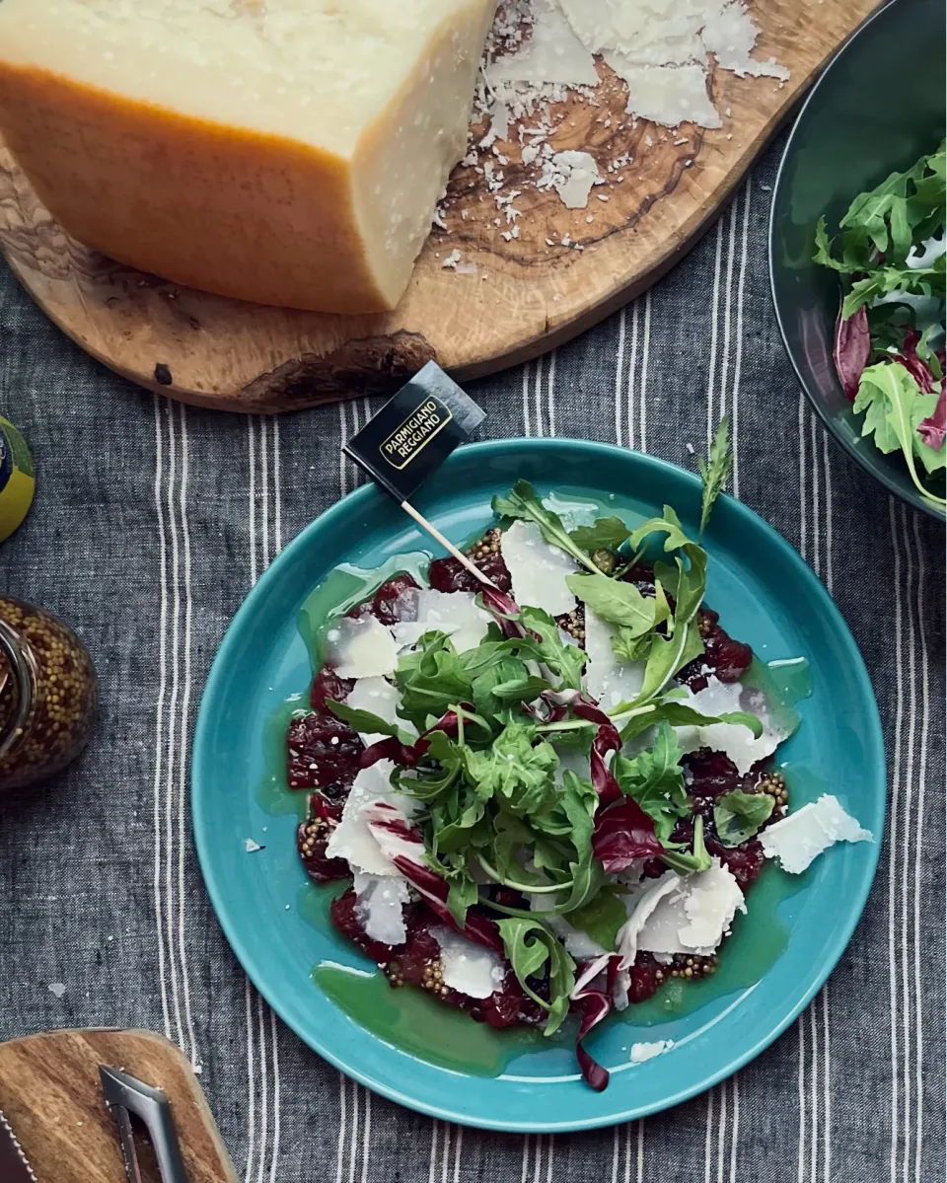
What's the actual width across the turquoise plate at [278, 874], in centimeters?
I'd say 27.2 centimeters.
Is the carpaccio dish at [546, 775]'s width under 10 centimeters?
No.
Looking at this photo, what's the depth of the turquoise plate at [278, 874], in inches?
Estimated at 24.9 inches.
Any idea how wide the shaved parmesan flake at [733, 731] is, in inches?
Maybe 1.1 inches.
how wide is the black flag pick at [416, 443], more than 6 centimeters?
No.
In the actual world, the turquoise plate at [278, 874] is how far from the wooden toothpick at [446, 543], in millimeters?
Approximately 149 millimeters.
